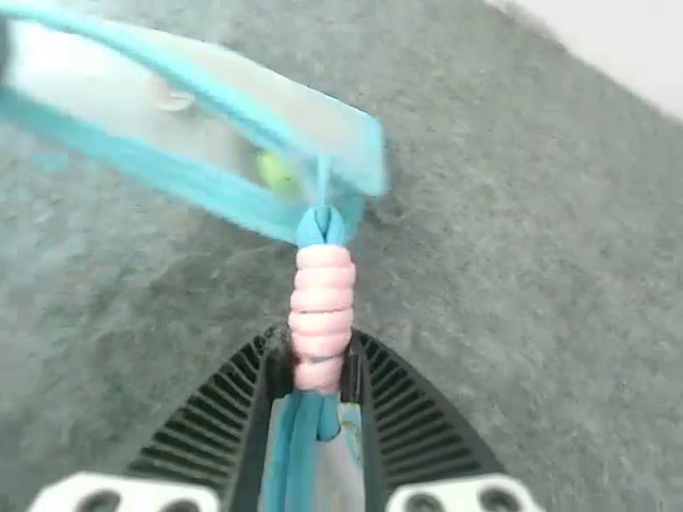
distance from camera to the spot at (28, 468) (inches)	8.7
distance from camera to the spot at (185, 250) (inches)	10.7
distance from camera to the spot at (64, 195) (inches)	11.0
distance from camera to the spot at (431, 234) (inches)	11.6
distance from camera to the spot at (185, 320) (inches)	10.1
